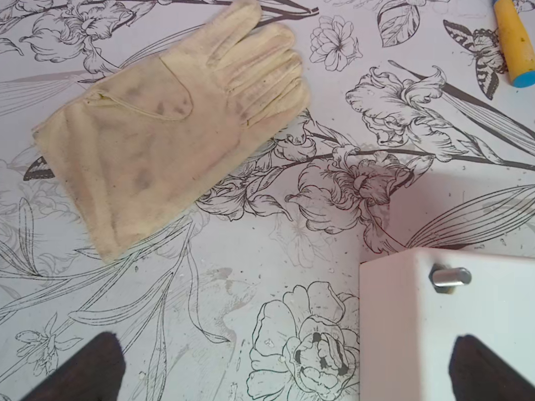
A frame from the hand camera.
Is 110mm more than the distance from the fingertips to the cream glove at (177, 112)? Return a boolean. False
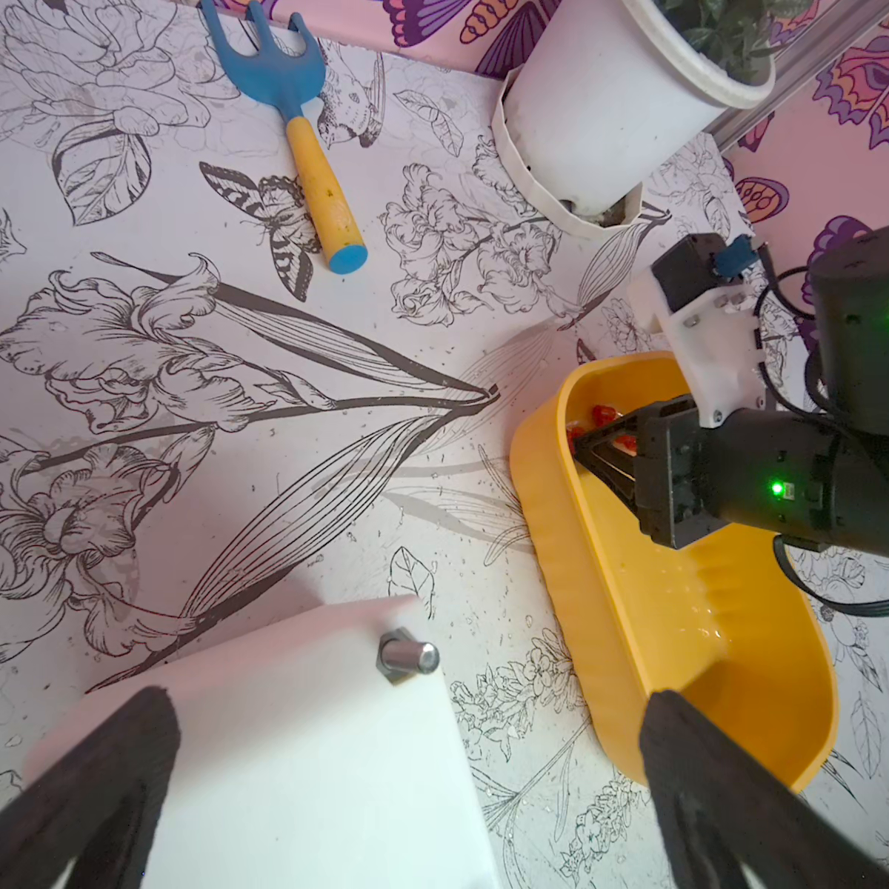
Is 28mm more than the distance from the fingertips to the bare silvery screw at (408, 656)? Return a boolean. False
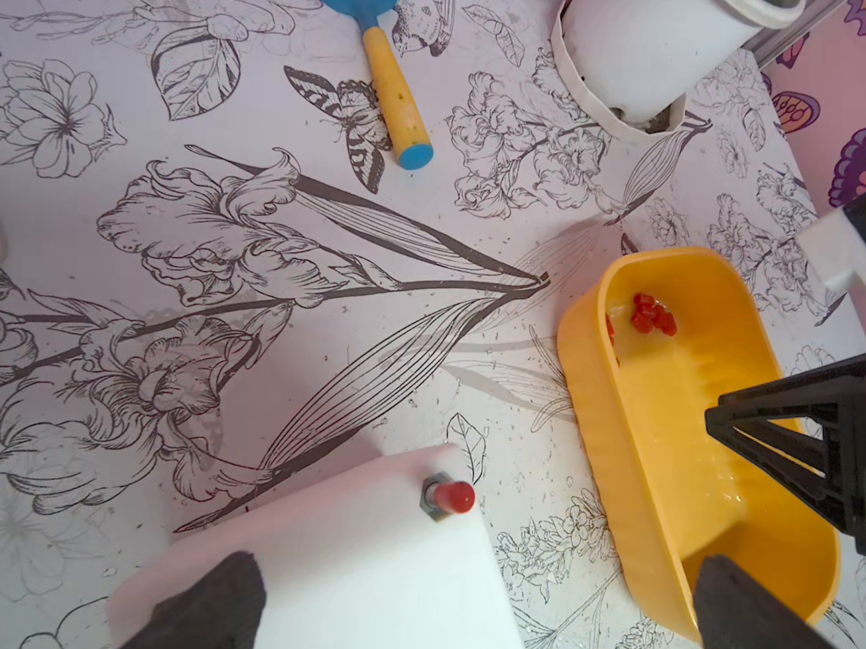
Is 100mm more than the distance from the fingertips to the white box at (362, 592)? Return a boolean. True
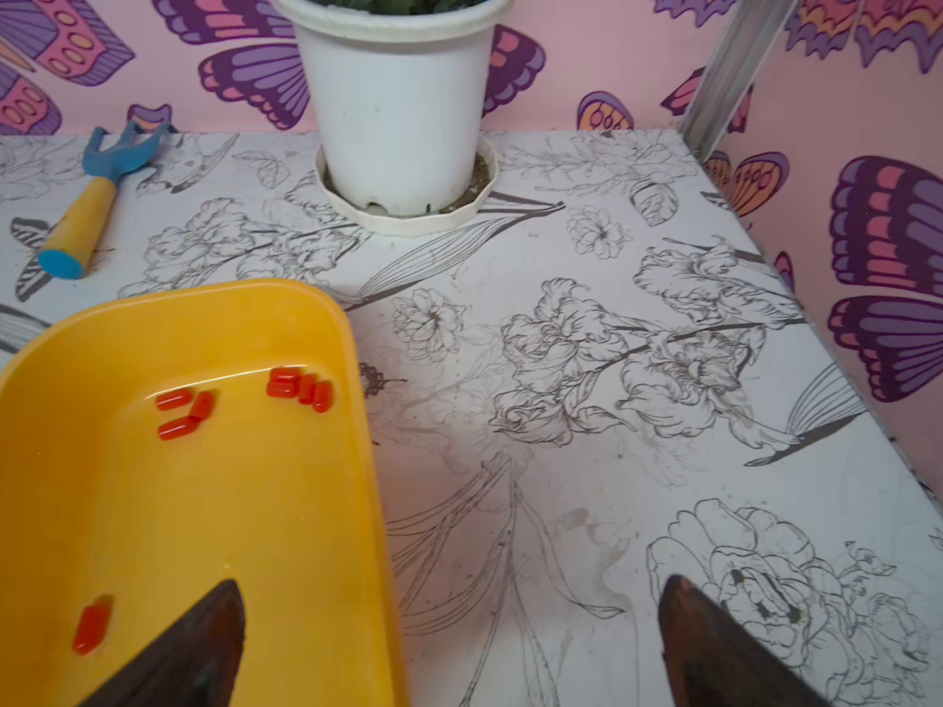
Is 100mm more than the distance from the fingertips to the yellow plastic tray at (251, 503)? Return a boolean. False
